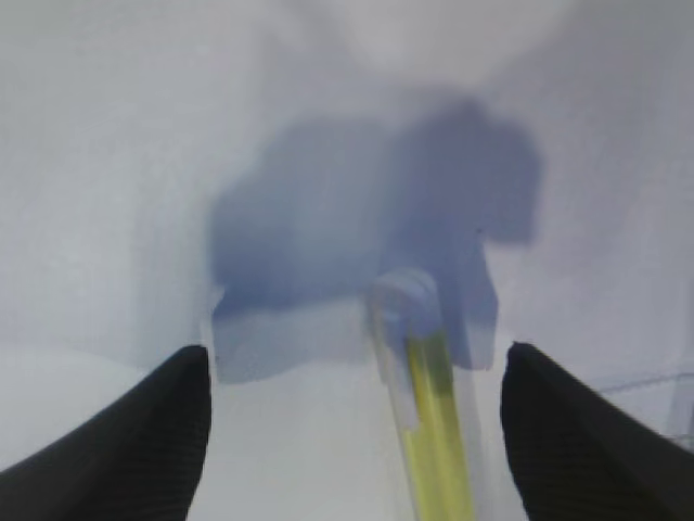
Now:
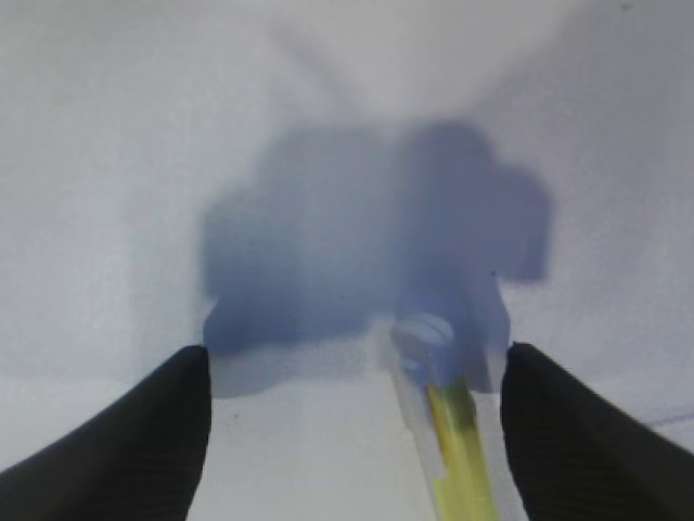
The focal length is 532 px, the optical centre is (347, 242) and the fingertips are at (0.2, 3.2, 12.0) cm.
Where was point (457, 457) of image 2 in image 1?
[432, 419]
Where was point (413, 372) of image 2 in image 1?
[393, 324]
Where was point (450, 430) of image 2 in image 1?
[427, 387]
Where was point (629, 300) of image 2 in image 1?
[610, 261]
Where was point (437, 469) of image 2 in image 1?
[410, 422]
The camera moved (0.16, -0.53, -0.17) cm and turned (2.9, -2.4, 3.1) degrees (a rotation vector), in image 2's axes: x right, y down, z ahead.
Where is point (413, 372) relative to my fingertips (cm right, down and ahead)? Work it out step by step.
In image 1: (393, 324)
Lens distortion: small
Without the rotation = (393, 324) rotated by (-2.9, 2.4, -3.1) degrees = (421, 349)
Shift in y = 349 - 372 = -23 px
Pixels from centre = 349 - 242 = 107 px
Depth = (focal length · move down - pixels from centre · move ahead) / shift = (532 · (-0.53) - 107 · (-0.17)) / (-23) = (-281.96 - (-18.19)) / (-23) = -263.77 / (-23) = 11.5 cm
Right of the camera = (x - centre x) · depth / focal length = (413 - 347) · 11.5 / 532 = 1.4 cm
Down from the camera = (y - centre y) · depth / focal length = (372 - 242) · 11.5 / 532 = 2.8 cm
Offset = (right, down, depth) - fingertips = (1.4, 2.8, 11.5) - (0.2, 3.2, 12.0) = (1.2, -0.4, -0.5) cm
Between the fingers? yes
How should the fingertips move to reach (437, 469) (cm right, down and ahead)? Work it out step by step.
In image 1: (410, 422)
Lens distortion: small
Without the rotation = (410, 422) rotated by (-2.9, 2.4, -3.1) degrees = (445, 449)
Shift in y = 449 - 469 = -20 px
Pixels from centre = 449 - 242 = 207 px
Depth = (focal length · move down - pixels from centre · move ahead) / shift = (532 · (-0.53) - 207 · (-0.17)) / (-20) = (-281.96 - (-35.19)) / (-20) = -246.77 / (-20) = 12.3 cm
Right of the camera = (x - centre x) · depth / focal length = (437 - 347) · 12.3 / 532 = 2.1 cm
Down from the camera = (y - centre y) · depth / focal length = (469 - 242) · 12.3 / 532 = 5.2 cm
Offset = (right, down, depth) - fingertips = (2.1, 5.2, 12.3) - (0.2, 3.2, 12.0) = (1.9, 2.0, 0.3) cm
Between the fingers? no
